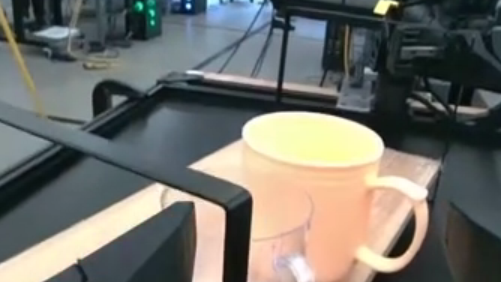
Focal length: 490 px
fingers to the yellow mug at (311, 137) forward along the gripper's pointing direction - 212 millimeters.
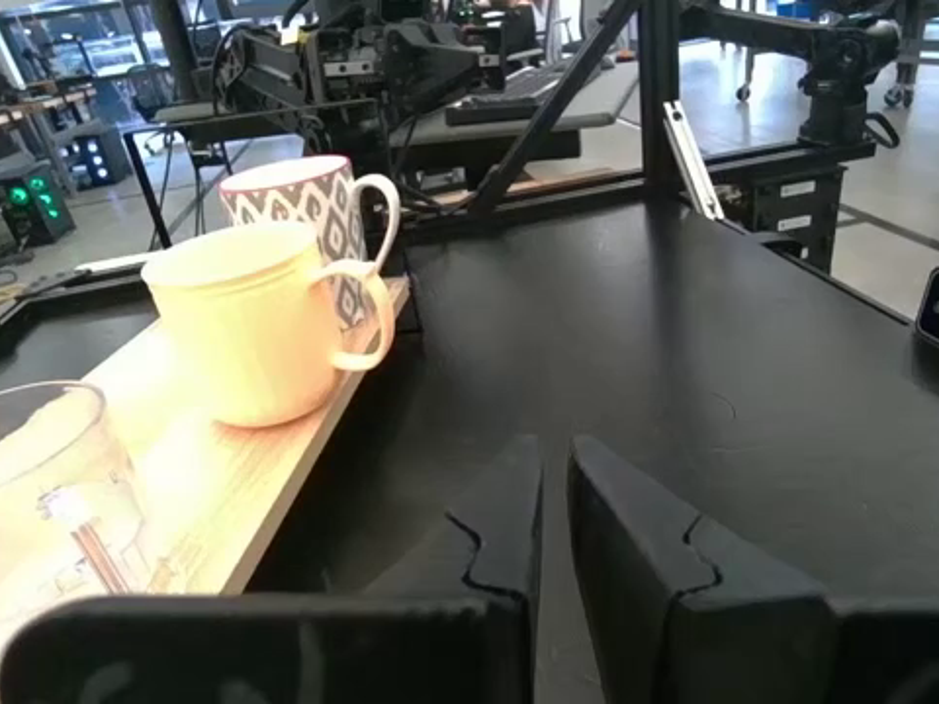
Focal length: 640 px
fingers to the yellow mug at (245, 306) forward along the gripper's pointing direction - 186 millimeters.
